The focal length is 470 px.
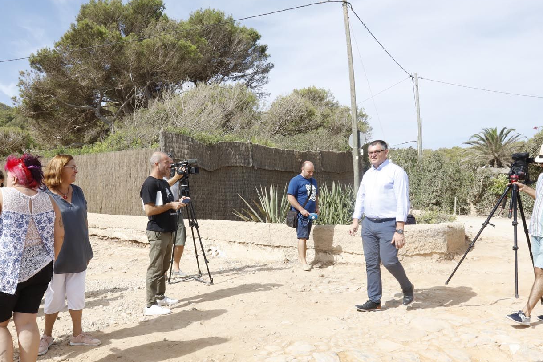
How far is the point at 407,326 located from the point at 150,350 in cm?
221

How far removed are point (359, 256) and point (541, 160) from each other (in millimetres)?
2868

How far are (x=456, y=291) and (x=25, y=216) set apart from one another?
14.9 feet

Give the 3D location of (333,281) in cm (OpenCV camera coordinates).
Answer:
(75, 126, 588)

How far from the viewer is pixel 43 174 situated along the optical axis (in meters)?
3.19

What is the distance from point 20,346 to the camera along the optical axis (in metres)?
2.66

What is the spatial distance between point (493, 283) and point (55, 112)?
20198 mm

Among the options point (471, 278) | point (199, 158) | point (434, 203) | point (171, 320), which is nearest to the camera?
point (171, 320)

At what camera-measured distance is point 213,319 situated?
427 centimetres

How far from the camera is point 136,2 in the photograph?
21.6 meters

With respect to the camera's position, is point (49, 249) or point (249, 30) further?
point (249, 30)

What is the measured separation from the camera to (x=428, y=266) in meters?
6.52

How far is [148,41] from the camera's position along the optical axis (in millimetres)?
19244

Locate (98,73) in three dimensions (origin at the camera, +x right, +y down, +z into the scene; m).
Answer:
(-7.45, -4.62, 19.51)

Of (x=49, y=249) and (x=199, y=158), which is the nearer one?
(x=49, y=249)

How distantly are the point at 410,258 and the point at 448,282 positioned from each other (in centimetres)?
108

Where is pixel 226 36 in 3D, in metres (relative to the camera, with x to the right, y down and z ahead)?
(-2.29, -7.12, 23.12)

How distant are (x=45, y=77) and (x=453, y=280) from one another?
19.6 meters

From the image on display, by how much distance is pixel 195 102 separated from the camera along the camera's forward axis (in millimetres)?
15976

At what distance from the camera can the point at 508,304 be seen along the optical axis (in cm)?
480

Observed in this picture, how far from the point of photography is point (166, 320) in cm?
421

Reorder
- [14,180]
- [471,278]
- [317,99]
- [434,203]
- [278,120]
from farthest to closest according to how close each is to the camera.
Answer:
[317,99], [278,120], [434,203], [471,278], [14,180]

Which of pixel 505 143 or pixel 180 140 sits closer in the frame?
pixel 180 140
